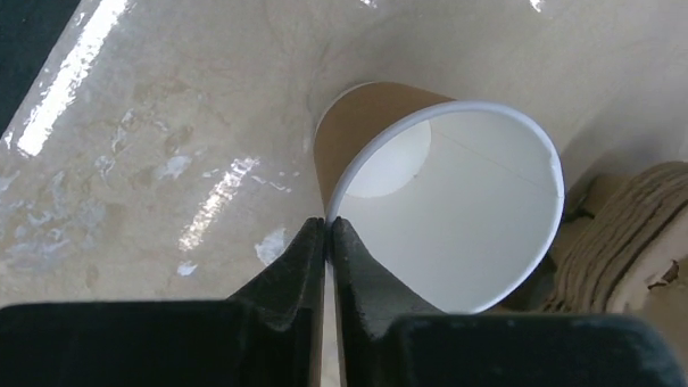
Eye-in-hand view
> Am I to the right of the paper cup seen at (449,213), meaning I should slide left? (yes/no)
no
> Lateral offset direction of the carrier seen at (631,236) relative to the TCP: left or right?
The answer is right.
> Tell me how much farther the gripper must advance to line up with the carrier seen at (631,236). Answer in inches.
Around 1.2 in to go.
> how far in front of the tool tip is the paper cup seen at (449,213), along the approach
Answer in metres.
0.032 m more.
